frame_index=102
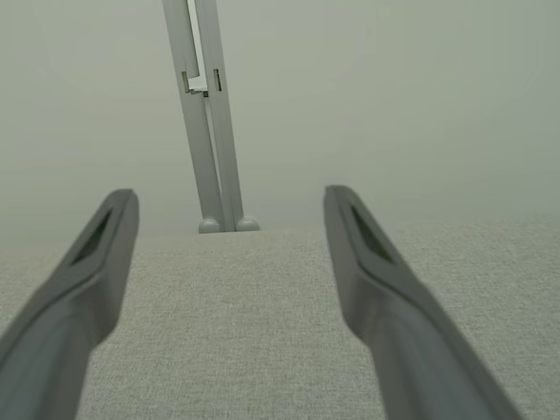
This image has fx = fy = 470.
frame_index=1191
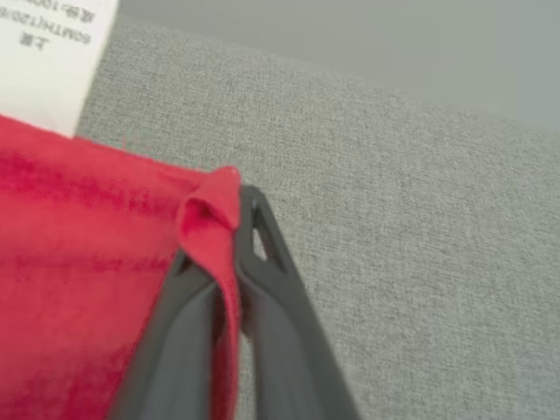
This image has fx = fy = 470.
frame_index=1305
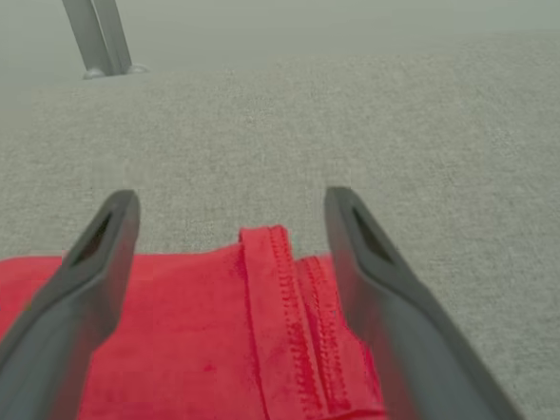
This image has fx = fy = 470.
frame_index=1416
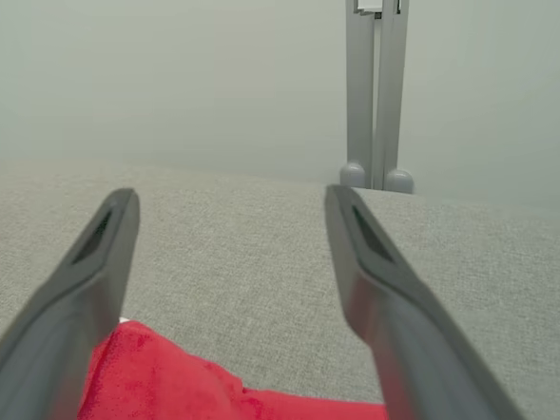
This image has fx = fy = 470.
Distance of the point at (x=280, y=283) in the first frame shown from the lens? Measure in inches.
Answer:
The camera is 16.2 inches from the point at (x=280, y=283) in the first frame shown.
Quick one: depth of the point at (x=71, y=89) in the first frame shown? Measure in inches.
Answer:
It's about 29.3 inches away.
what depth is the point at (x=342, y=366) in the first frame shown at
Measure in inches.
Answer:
12.8 inches, roughly.
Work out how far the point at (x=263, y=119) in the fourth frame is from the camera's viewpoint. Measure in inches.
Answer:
Somewhere near 30.5 inches.
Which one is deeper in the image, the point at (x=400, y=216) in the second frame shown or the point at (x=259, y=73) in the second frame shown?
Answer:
Looks like the point at (x=259, y=73) in the second frame shown.
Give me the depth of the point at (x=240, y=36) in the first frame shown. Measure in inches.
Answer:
Roughly 27.6 inches.
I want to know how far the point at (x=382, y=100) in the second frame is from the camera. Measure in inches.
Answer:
11.2 inches.
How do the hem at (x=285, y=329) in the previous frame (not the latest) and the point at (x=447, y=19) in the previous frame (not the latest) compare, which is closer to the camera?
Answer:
It's the hem at (x=285, y=329) in the previous frame (not the latest).
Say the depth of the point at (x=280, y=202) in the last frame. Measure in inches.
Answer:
That's 17.3 inches.
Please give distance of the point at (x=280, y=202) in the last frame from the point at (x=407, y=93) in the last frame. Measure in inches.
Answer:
Straight line: 13.1 inches.
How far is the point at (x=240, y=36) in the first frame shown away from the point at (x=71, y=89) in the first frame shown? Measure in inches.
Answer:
Looks like 12.0 inches.
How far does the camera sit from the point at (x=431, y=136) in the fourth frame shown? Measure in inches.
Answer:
27.4 inches from the camera.
